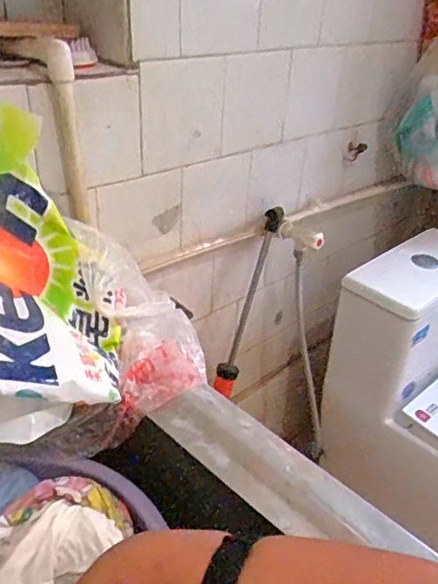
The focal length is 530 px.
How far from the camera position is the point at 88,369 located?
51.6cm

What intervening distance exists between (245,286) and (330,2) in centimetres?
47.9

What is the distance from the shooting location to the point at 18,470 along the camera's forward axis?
0.536 m

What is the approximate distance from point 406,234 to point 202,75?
1.973 feet

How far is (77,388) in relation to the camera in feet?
1.636

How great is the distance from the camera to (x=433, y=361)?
1.024m

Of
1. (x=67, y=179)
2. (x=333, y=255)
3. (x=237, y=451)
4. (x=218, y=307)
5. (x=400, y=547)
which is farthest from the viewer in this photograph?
(x=333, y=255)

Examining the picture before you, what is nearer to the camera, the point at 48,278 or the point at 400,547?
the point at 400,547

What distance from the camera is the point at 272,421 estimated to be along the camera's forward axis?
127.4cm

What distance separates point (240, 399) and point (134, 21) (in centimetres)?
76.3

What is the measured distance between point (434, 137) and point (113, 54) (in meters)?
0.576

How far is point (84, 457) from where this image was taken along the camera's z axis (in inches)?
21.94

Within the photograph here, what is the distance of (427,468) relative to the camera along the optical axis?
102.5 cm

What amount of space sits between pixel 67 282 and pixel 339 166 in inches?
25.15

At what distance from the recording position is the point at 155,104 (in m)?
0.722

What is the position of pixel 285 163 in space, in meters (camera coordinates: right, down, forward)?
(0.117, -0.223, 0.938)

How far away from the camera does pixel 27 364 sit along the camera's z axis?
1.632 feet

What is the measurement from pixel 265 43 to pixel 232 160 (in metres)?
0.171

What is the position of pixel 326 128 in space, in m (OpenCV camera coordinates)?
(0.191, -0.289, 0.952)

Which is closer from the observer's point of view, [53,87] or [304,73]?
[53,87]

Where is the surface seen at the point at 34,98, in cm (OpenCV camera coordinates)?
(-20.0, -21.0, 61.7)

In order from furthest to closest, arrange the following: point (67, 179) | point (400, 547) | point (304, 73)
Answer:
1. point (304, 73)
2. point (67, 179)
3. point (400, 547)

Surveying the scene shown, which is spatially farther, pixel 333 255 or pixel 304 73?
pixel 333 255
